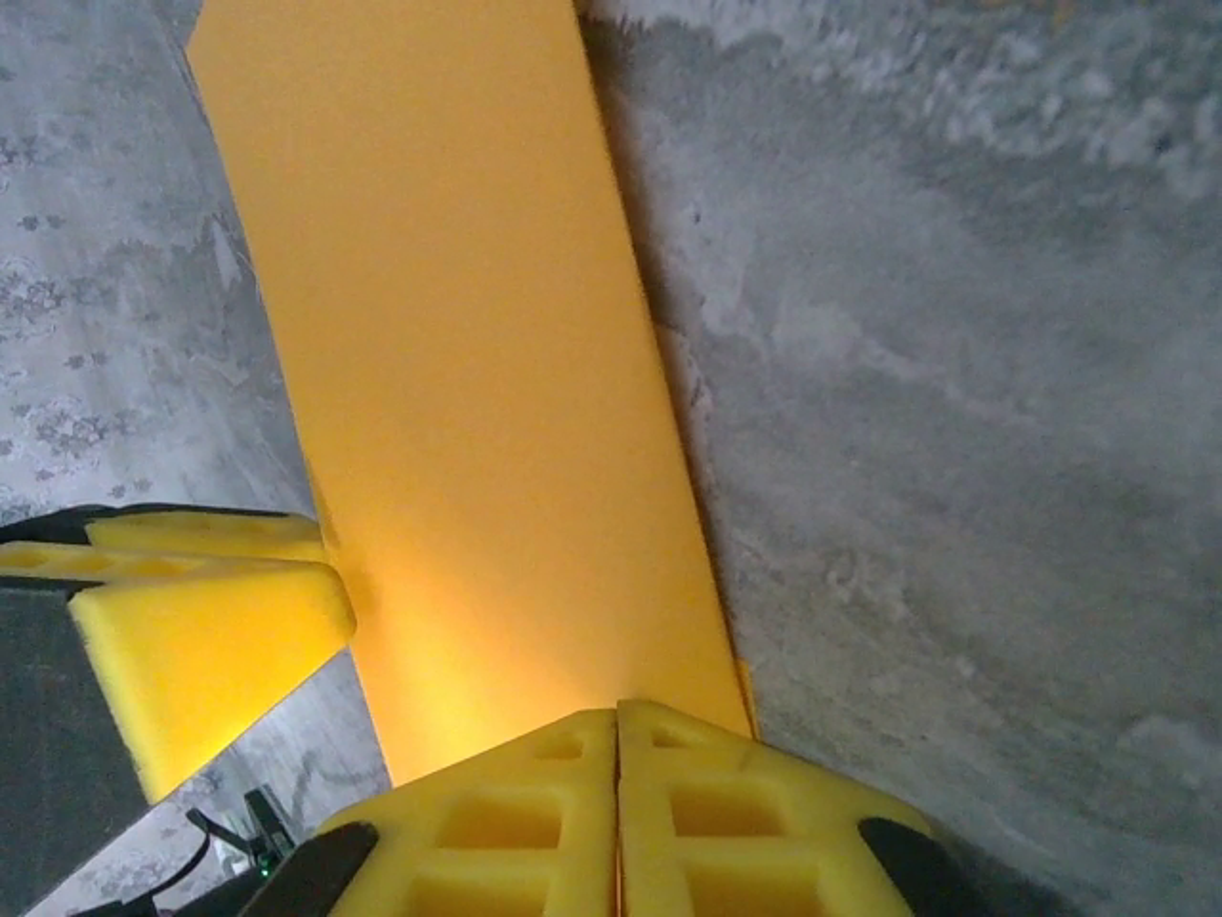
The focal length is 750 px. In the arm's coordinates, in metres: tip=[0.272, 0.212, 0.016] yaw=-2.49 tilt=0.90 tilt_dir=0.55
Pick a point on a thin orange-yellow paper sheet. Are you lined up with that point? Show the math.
Thin orange-yellow paper sheet: pixel (413, 148)
Going straight down, the gripper lands at: (626, 739)
Offset right in the picture ≈ -0.034 m
Offset up in the picture ≈ 0.070 m
Picture right, in the arm's axes = (cos(yaw), sin(yaw)) = (cos(-2.49), sin(-2.49)) = (-0.795, -0.606)
Picture up, in the arm's axes = (-sin(yaw), cos(yaw)) = (0.606, -0.795)
Move = offset right × picture right + offset up × picture up = -0.034 × (-0.795, -0.606) + 0.070 × (0.606, -0.795) = (0.069, -0.035) m
Goal = tip + move = (0.272, 0.212) + (0.069, -0.035) = (0.341, 0.177) m
Distance to move = √(0.069² + (-0.035)²) = 0.077 m
Lined up (within 0.02 m)? 0.077 ≥ 0.02, so no
